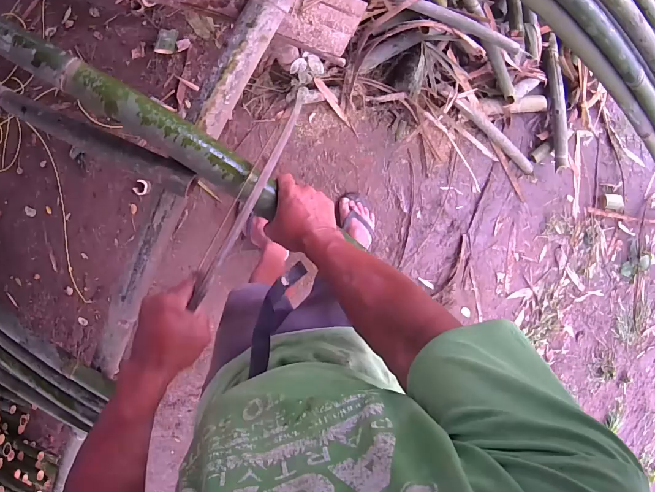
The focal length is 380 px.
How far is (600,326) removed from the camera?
1424 millimetres

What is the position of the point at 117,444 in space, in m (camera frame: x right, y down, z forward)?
(-0.195, 0.196, 0.289)

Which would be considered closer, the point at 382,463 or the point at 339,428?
the point at 382,463

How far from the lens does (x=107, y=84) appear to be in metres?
0.42

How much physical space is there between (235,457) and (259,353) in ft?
0.67

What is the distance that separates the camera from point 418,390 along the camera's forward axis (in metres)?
0.29

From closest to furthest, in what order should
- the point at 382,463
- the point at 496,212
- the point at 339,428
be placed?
the point at 382,463, the point at 339,428, the point at 496,212

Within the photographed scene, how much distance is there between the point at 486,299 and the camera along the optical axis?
4.358ft

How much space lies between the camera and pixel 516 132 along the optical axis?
1144 mm

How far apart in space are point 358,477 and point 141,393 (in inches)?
8.94

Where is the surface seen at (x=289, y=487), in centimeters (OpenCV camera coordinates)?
(-1.8, 16.3, 21.8)

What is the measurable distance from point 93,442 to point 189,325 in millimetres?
160

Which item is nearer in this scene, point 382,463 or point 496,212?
point 382,463

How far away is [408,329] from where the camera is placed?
34.3 cm

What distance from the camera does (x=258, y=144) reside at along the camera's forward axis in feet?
3.73

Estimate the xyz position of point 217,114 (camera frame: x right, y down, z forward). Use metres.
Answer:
(-0.154, -0.194, 0.513)

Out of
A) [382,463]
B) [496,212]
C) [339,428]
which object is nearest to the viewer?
[382,463]

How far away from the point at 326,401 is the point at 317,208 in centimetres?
28.4

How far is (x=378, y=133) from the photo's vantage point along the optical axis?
44.61 inches

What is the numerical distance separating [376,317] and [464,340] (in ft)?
0.35

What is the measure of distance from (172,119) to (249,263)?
79.3 centimetres

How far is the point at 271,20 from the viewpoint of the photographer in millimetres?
467
